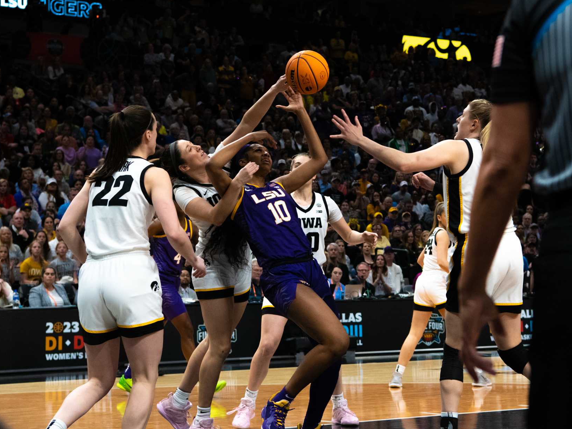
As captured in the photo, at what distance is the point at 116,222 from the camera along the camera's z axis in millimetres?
4771

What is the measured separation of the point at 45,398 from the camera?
9016 millimetres

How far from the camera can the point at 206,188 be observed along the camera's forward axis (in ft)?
20.4

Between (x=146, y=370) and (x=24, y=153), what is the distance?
496 inches

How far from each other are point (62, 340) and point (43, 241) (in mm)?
1600

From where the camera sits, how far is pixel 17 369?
457 inches

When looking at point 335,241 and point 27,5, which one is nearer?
point 335,241

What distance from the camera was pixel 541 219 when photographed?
19.8 meters

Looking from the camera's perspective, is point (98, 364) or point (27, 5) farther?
point (27, 5)

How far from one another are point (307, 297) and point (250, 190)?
3.16 feet

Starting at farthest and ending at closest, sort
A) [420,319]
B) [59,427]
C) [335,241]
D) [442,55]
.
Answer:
[442,55]
[335,241]
[420,319]
[59,427]

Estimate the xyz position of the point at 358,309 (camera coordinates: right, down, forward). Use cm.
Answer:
(125, 164, 1406)

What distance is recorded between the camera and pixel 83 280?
4796 millimetres

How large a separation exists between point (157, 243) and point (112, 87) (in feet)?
38.8

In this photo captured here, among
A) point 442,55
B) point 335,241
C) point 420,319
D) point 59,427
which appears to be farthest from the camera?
point 442,55

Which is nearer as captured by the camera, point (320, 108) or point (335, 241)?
point (335, 241)

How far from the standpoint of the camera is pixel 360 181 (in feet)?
64.7

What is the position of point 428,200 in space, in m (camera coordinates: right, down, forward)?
(3.36, -0.34, 19.48)

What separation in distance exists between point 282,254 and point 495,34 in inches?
1117

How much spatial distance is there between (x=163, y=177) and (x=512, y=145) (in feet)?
10.1

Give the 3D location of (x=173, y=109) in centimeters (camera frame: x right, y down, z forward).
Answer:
(-271, -253, 1962)

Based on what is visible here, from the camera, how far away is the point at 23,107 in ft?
57.1

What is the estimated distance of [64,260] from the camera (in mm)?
12627
